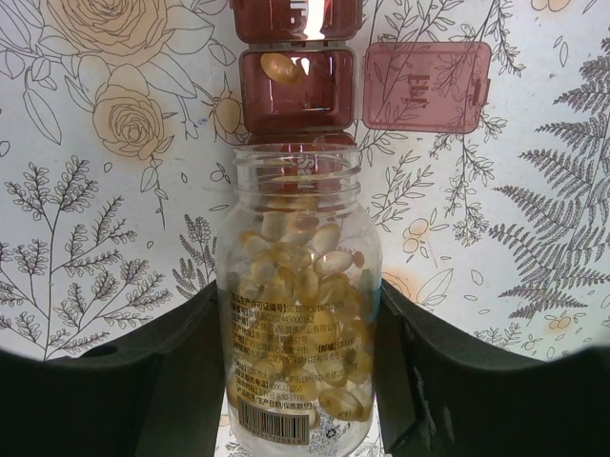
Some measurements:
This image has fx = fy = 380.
pixel [270, 263] camera range (inches): 4.1
pixel [70, 89] camera distance (inches): 5.3
camera range to pixel [543, 263] (inches): 7.9
distance between pixel [543, 263] and pixel [270, 263] (inches): 6.7
camera range to pixel [477, 211] (inches): 7.1
